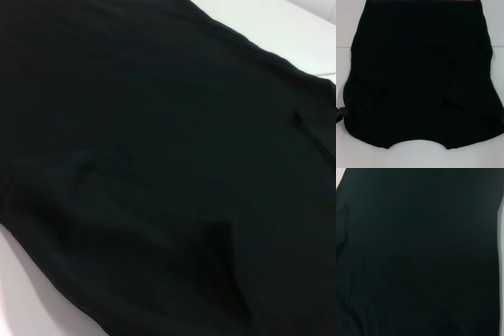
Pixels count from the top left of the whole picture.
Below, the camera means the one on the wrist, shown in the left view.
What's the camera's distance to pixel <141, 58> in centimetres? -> 54.4
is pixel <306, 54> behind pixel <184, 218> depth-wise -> yes
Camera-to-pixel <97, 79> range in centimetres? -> 46.5
